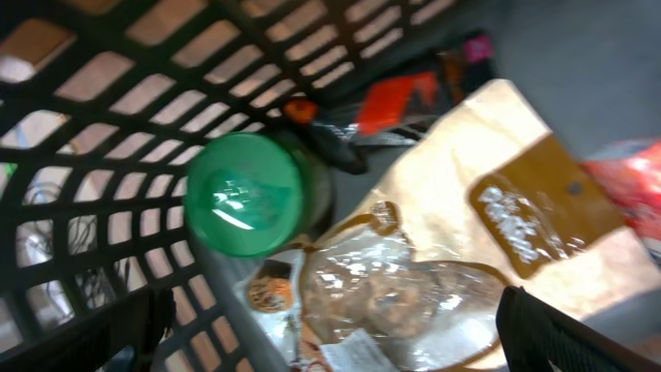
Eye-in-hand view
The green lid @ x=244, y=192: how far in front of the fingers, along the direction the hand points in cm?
8.0 centimetres
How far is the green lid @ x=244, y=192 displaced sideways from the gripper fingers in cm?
4.3 centimetres left
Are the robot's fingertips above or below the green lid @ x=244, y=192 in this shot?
below
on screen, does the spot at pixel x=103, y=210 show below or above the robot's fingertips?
above
